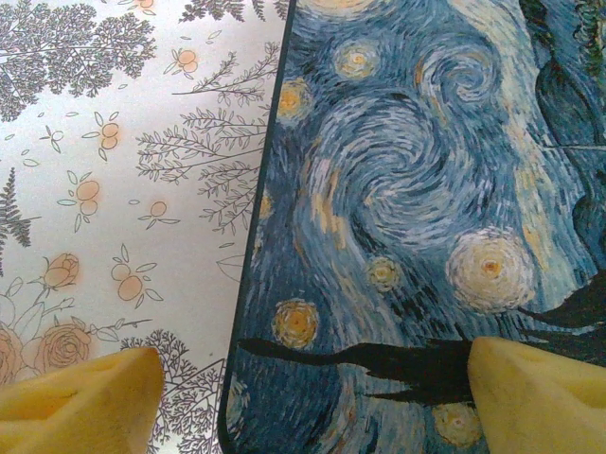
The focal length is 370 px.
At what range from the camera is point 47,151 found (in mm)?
208

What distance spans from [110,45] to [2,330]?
17.2cm

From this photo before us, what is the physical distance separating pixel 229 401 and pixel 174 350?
0.08 metres

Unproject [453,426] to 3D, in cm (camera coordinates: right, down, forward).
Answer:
(3.8, 5.1, 9.4)

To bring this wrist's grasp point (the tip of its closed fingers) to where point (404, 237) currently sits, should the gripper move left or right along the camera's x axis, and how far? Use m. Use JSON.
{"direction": "right", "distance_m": 0.027}

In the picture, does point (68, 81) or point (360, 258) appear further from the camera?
point (68, 81)

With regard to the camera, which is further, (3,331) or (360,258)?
(3,331)

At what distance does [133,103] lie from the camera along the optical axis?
8.35 inches

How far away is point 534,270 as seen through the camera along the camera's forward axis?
99 millimetres

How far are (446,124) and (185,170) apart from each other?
5.42 inches

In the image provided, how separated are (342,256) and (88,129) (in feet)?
0.60

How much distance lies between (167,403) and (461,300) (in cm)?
14.0

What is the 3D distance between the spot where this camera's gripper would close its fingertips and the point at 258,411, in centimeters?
2.3

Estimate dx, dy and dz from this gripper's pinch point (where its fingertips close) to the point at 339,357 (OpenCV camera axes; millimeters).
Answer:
(7, 2, 8)

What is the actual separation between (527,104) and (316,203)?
71 mm

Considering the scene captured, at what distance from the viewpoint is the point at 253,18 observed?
0.22 metres

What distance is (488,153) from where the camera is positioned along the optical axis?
109 mm

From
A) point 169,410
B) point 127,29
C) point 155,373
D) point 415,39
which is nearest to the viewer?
point 155,373

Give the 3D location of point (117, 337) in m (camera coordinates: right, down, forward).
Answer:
(-0.091, 0.053, 0.177)

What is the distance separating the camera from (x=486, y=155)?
0.358ft

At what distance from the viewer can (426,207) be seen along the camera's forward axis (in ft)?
0.35

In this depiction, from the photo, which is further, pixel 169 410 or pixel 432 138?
pixel 169 410

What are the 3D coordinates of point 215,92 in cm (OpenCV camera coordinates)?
(-5.2, -7.7, 21.0)

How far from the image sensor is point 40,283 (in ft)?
0.62

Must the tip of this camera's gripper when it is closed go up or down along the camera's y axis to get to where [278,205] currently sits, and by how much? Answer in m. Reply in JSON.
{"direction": "up", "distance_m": 0.041}

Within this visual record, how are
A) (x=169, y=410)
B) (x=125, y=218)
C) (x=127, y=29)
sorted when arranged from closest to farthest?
(x=169, y=410)
(x=125, y=218)
(x=127, y=29)

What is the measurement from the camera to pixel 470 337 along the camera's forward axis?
0.10 metres
